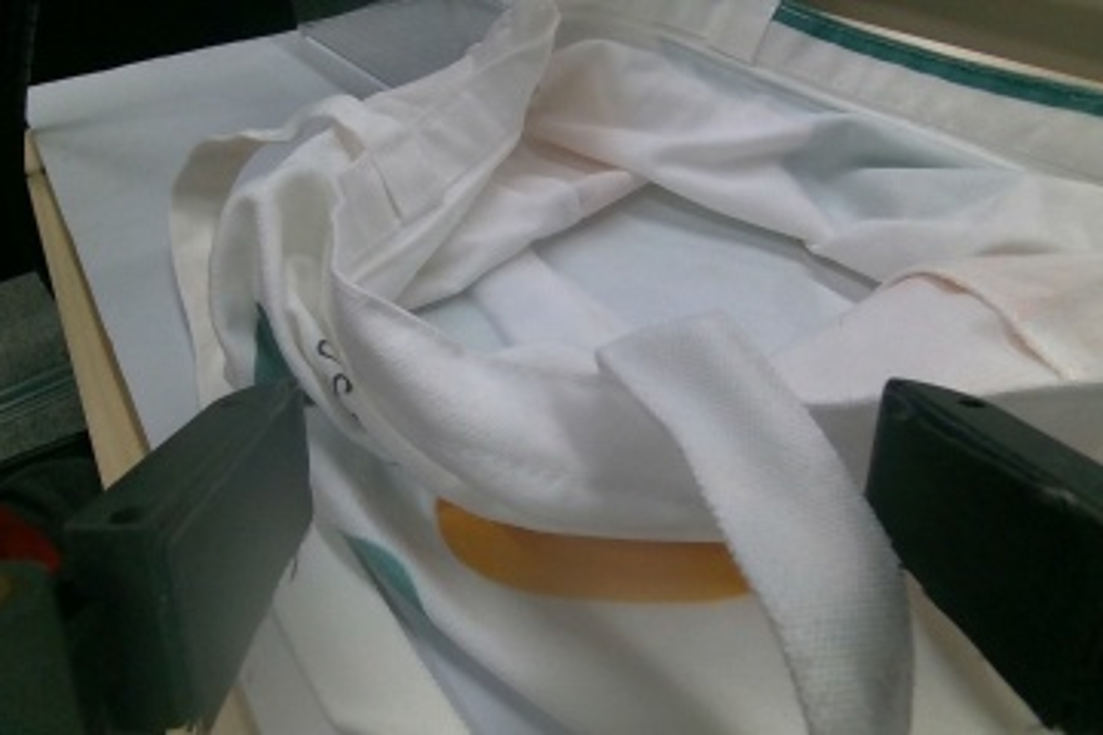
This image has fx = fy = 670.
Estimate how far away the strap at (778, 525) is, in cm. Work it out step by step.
Actual span ≈ 1.9 cm
Edge pixels: (732, 552), (854, 482)
Span in the image = √((854 - 732)² + (552 - 482)²) = 141 px
Distance from the camera = focal length × actual span / span in the image = 670 × 1.9 / 141 = 9.0 cm
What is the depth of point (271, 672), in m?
0.16
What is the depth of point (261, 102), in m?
0.41
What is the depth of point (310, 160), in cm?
20.6
